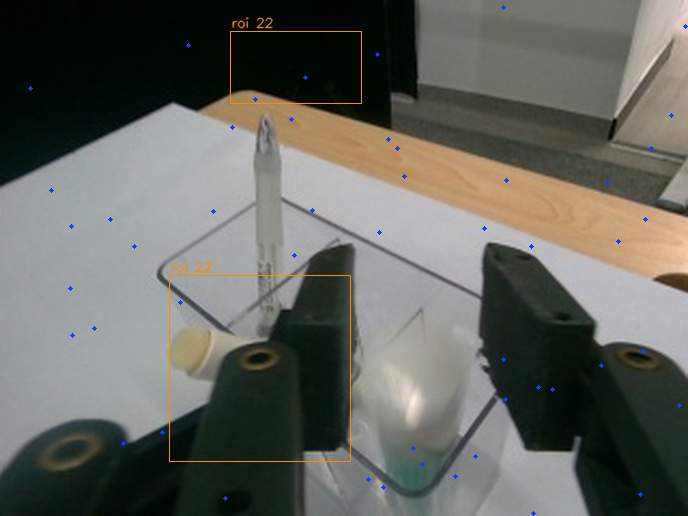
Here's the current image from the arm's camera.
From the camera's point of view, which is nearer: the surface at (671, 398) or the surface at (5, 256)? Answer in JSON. {"value": "surface at (671, 398)"}
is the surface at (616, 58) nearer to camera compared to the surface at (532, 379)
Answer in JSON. {"value": false}
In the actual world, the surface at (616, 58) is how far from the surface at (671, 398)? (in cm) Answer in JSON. {"value_cm": 165.3}
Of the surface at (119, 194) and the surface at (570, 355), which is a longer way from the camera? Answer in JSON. {"value": "surface at (119, 194)"}
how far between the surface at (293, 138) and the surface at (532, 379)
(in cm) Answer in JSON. {"value_cm": 46.1}
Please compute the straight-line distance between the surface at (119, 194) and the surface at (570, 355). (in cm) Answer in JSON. {"value_cm": 43.6}
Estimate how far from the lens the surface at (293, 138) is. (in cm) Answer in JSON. {"value_cm": 50.4}
